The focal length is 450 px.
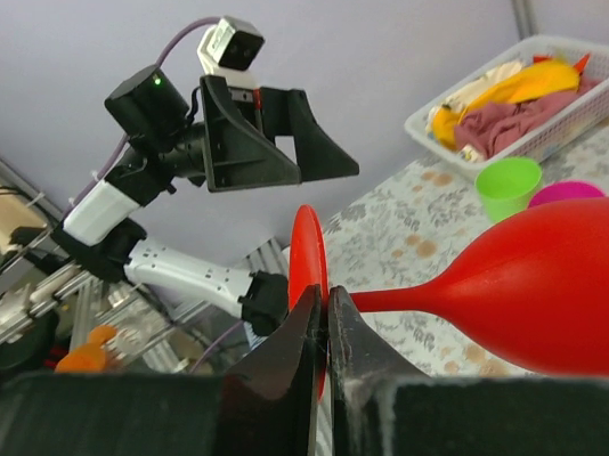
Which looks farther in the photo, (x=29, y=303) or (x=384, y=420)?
(x=29, y=303)

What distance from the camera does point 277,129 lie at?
0.47 metres

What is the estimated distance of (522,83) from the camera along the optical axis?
803mm

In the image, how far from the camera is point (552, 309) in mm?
161

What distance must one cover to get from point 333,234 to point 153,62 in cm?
47.0

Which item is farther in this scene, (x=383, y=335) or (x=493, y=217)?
(x=383, y=335)

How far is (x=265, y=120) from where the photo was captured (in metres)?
0.45

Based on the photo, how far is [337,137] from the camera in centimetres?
96.9

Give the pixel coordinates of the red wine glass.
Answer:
(574,279)

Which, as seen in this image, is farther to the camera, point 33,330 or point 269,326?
point 33,330

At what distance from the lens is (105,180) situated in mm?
551

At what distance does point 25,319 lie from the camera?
4.476ft

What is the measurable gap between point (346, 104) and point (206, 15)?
0.32 meters

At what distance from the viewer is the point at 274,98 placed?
1.510 ft

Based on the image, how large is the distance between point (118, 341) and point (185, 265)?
1.289 ft

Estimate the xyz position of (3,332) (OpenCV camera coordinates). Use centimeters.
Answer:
(-89.1, 31.0, 136.0)

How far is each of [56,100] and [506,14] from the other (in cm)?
90.7

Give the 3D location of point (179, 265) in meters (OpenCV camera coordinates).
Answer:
(-0.193, 0.058, 0.705)
